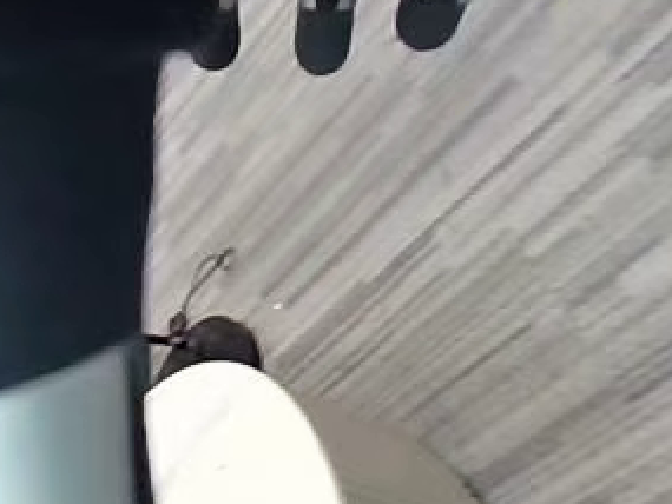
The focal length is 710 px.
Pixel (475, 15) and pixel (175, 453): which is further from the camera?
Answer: Pixel (475, 15)
